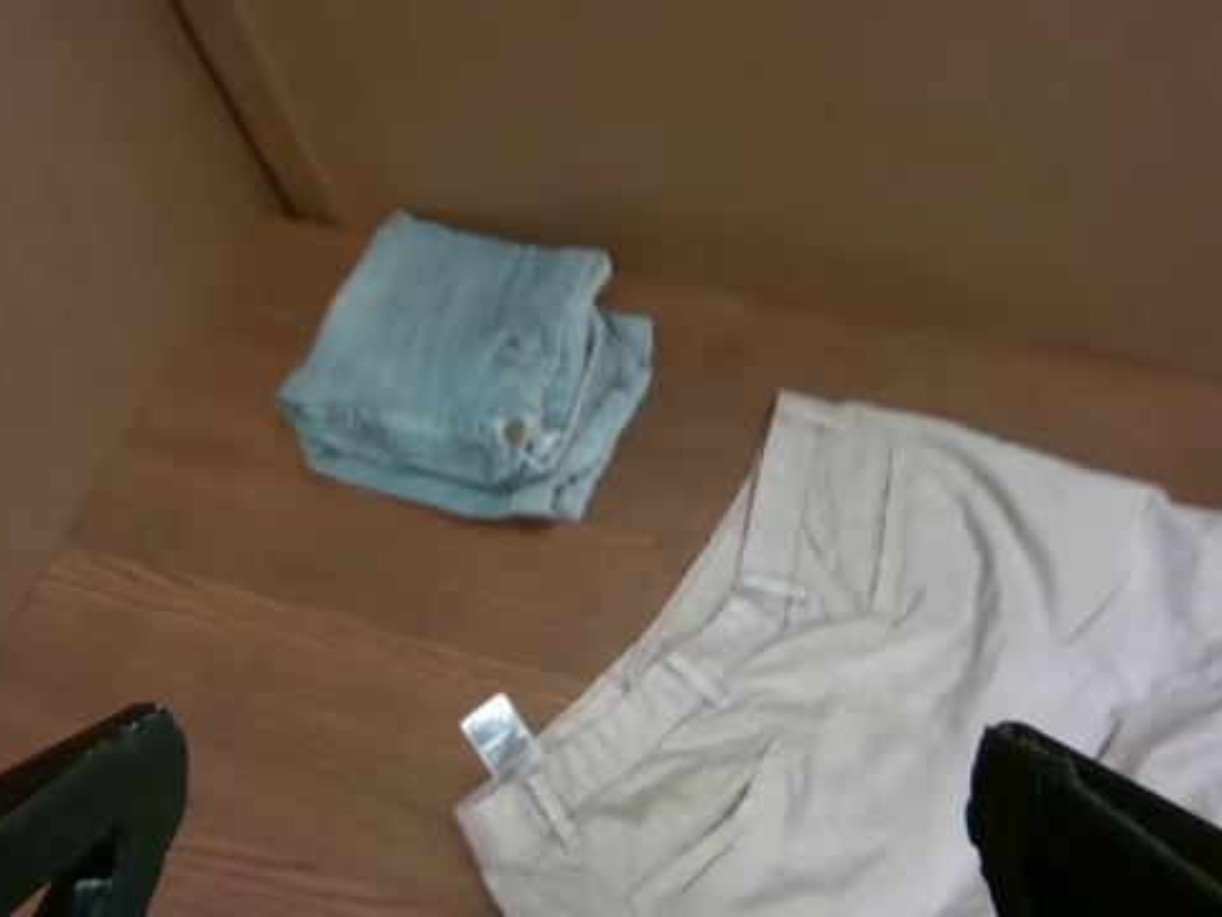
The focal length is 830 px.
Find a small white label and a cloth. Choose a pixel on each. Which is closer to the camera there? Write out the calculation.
Small white label: pixel (497, 734), depth ≈ 57.1 cm
Cloth: pixel (469, 383), depth ≈ 66.9 cm
Compare the depths: 57.1 < 66.9
Closer: small white label
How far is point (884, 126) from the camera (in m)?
0.554
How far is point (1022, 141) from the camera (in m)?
0.534
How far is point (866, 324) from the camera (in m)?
0.724
